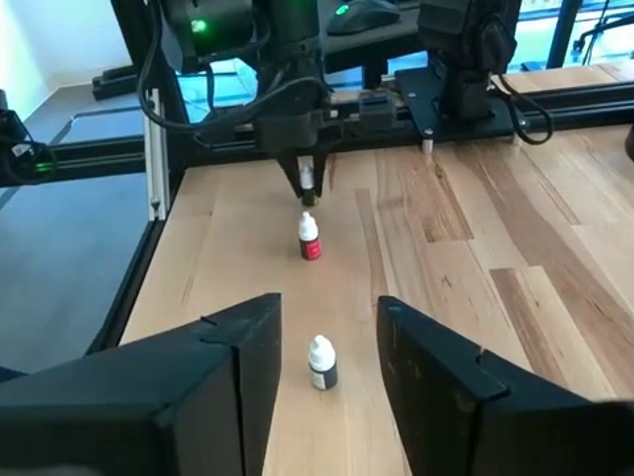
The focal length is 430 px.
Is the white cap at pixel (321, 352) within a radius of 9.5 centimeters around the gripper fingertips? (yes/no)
no
